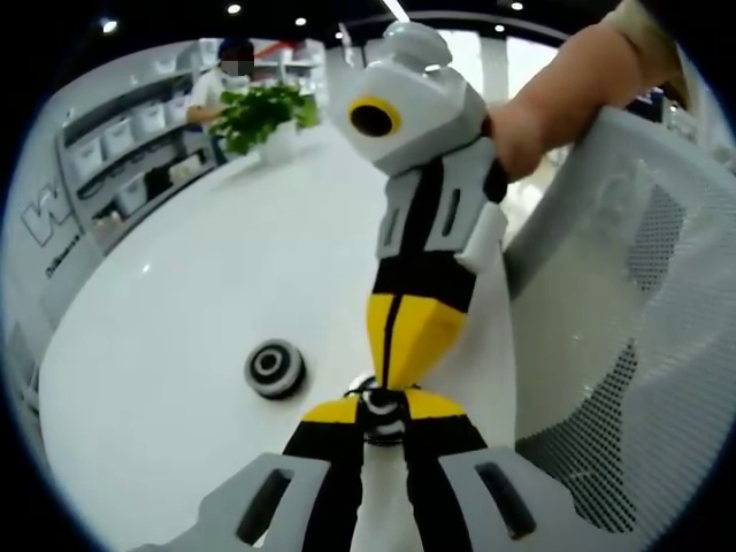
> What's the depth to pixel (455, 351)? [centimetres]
15.9 cm.
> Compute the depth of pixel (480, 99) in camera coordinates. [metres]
0.103 m.
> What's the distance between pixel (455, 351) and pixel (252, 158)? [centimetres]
112.6 cm.
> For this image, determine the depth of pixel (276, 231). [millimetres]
315 mm.
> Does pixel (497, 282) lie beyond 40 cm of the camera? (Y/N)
N.
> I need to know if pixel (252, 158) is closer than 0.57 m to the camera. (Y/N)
N.
